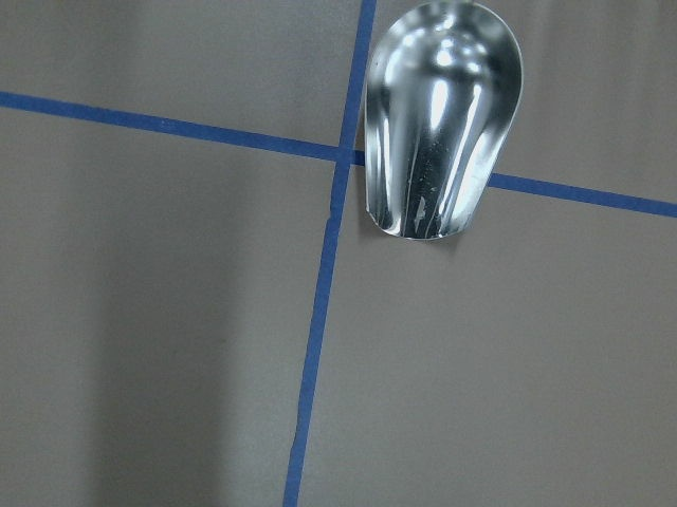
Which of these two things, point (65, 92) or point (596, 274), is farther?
point (596, 274)

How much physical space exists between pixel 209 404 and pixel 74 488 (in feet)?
0.351

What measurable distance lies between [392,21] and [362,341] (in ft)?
0.726

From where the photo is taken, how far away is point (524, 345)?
349 mm

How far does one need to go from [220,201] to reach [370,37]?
0.496 ft

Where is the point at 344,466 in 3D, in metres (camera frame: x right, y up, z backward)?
(0.003, -0.151, -0.343)

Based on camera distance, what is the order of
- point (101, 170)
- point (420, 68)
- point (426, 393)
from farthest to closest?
point (426, 393) → point (101, 170) → point (420, 68)

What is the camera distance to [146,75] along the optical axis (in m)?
0.324

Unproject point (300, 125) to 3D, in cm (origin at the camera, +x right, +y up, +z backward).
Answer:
(-2.6, 8.6, -33.2)

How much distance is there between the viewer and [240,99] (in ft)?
1.079

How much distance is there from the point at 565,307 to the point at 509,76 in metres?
0.167

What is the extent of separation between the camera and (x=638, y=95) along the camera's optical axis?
1.141 feet

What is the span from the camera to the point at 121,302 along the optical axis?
1.078ft

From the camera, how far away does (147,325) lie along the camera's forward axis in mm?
330

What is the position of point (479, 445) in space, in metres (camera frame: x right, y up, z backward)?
(0.100, -0.139, -0.350)

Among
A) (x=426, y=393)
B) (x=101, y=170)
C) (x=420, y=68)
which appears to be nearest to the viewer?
(x=420, y=68)

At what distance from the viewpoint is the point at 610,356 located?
35.4cm

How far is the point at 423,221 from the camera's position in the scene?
322 mm

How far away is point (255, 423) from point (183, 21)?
276 millimetres

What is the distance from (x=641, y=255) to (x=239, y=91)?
1.007 ft

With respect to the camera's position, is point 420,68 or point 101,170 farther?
point 101,170

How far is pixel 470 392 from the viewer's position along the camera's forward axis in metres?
0.348

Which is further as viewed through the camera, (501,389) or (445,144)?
(501,389)
